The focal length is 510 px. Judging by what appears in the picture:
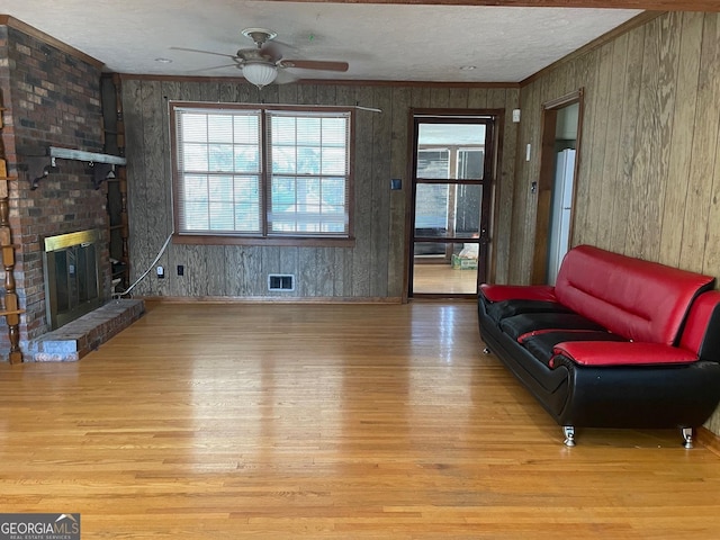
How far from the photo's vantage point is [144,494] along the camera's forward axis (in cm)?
229

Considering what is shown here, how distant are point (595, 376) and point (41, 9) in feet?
13.8

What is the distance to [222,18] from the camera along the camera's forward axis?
12.0 feet

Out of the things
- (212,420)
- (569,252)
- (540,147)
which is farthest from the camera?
(540,147)

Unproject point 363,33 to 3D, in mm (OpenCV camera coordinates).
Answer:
(31, -1838, 3959)

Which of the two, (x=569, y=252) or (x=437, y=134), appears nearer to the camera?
(x=569, y=252)

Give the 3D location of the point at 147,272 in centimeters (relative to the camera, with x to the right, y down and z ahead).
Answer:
(-248, 3, 595)

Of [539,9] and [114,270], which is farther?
[114,270]

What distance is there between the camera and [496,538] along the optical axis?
6.68ft

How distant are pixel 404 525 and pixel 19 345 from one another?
11.3 feet

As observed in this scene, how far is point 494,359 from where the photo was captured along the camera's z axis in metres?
4.16

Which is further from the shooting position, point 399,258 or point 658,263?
point 399,258

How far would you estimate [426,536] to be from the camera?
80.3 inches

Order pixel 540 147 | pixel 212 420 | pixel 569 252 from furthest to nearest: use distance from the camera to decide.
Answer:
pixel 540 147 > pixel 569 252 > pixel 212 420

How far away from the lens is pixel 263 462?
8.38ft

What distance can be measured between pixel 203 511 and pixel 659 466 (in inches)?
87.6

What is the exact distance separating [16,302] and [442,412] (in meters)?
3.31

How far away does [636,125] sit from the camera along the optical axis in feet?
11.5

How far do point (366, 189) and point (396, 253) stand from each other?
840 millimetres

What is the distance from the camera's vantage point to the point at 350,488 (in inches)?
92.5

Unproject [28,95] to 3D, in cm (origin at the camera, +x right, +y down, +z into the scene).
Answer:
(-259, -137, 399)

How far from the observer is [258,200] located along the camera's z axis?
19.4 feet

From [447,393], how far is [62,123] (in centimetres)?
404
